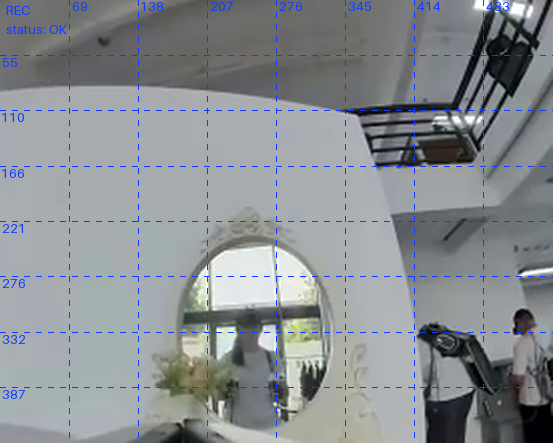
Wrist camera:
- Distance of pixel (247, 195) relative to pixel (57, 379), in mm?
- approx. 930mm
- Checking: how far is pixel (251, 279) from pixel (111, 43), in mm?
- approx. 4904mm
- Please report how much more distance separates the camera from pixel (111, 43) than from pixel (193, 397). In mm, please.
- approx. 3323mm
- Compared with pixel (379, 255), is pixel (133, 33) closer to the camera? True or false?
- false
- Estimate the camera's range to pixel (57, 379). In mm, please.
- approx. 748mm
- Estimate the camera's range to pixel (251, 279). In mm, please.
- approx. 913mm
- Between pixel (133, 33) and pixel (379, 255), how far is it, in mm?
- approx. 4876mm
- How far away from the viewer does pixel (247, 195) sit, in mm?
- approx. 1027mm
